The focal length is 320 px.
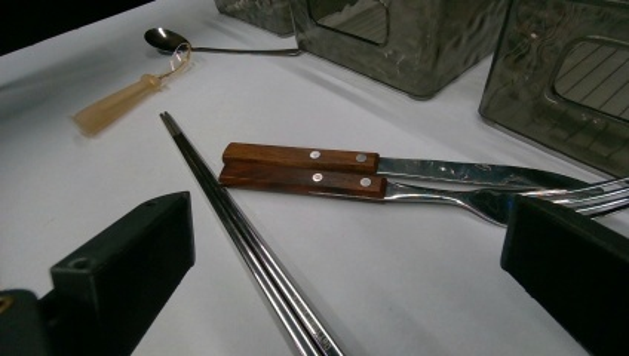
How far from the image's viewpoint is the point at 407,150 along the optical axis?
0.636ft

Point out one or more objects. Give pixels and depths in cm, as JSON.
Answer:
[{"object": "metal chopsticks", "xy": [245, 245], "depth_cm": 16.7}]

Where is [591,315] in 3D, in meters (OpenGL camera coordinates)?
(0.056, -0.028, -0.065)

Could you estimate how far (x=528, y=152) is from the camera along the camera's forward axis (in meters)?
0.178

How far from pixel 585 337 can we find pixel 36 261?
0.804 ft

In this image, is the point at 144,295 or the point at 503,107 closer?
the point at 144,295

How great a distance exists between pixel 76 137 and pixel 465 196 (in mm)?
297

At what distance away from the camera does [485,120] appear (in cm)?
20.0

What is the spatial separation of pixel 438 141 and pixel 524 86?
51mm

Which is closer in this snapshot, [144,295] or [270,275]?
[144,295]

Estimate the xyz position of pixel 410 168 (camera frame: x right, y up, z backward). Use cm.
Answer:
(5.3, 0.5, -17.9)

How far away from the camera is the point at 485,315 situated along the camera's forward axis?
0.126 m

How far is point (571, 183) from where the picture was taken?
0.156 m

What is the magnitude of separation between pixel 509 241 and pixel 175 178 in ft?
0.627

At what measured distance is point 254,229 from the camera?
0.569ft

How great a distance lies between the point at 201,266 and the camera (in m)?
0.163

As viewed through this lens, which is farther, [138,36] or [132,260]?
[138,36]

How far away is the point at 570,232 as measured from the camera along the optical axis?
0.068 meters
